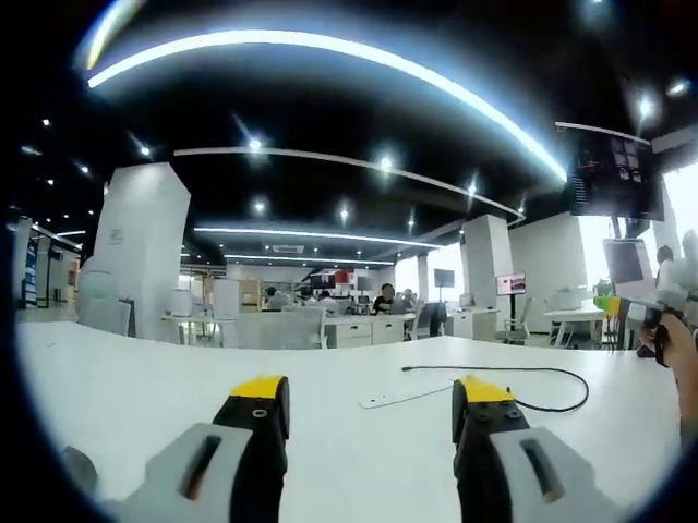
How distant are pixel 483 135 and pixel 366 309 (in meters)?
3.021

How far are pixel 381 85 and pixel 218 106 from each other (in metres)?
1.720

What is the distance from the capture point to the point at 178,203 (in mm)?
2255

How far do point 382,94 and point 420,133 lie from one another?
0.753 m

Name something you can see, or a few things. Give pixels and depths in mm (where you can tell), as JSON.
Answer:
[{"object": "flat white strip", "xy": [390, 398], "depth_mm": 456}, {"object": "black data cable", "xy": [587, 389]}, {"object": "white desk", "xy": [131, 381]}]

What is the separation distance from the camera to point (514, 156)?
247.3cm

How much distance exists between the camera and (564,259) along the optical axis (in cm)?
353.1

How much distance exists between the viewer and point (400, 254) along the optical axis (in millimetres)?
6362

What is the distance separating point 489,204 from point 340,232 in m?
3.419

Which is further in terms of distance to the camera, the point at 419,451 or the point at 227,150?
the point at 227,150

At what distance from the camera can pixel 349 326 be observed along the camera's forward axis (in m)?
2.409

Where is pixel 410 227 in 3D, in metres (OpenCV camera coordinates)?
(1.055, -0.978, 5.338)

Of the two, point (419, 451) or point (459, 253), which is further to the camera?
point (459, 253)

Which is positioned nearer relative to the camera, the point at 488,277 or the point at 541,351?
the point at 541,351

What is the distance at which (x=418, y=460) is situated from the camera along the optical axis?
0.226 m

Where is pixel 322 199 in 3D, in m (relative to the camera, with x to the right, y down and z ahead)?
(-0.820, -1.285, 4.140)

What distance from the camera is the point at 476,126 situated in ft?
6.913

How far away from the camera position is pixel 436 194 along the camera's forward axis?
393.3 cm
